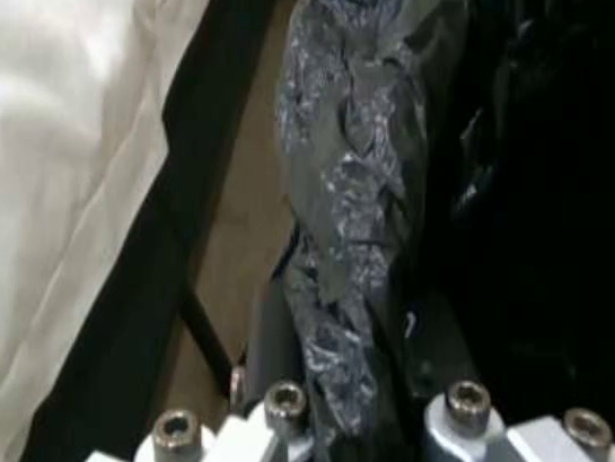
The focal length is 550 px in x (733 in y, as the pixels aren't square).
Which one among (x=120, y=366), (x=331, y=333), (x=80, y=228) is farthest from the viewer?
(x=120, y=366)

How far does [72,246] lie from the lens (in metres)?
0.331

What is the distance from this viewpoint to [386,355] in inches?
3.82

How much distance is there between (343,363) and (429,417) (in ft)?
0.054

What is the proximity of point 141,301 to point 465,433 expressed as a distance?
16.58 inches

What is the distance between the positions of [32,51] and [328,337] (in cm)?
26.8

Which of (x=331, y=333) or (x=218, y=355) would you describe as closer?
(x=331, y=333)

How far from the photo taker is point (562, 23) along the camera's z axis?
147 millimetres

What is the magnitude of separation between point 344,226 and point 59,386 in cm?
32.2

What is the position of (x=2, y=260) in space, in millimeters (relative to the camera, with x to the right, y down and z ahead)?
(-152, 11, 269)

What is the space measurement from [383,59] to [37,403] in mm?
271

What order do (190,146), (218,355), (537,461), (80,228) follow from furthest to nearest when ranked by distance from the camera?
(218,355), (190,146), (80,228), (537,461)

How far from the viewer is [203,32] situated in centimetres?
59.5

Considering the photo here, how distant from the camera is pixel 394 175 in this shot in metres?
0.109

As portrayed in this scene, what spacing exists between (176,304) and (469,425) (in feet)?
1.571

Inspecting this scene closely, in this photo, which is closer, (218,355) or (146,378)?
(146,378)

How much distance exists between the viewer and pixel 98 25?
354mm

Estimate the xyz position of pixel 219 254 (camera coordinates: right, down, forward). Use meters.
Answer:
(-0.136, 0.028, 0.841)

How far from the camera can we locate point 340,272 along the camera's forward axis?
0.340 ft

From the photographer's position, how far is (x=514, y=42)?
0.145 m

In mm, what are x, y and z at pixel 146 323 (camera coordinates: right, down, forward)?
(-144, 62, 482)

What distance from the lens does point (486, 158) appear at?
0.511 ft

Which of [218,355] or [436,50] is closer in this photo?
[436,50]
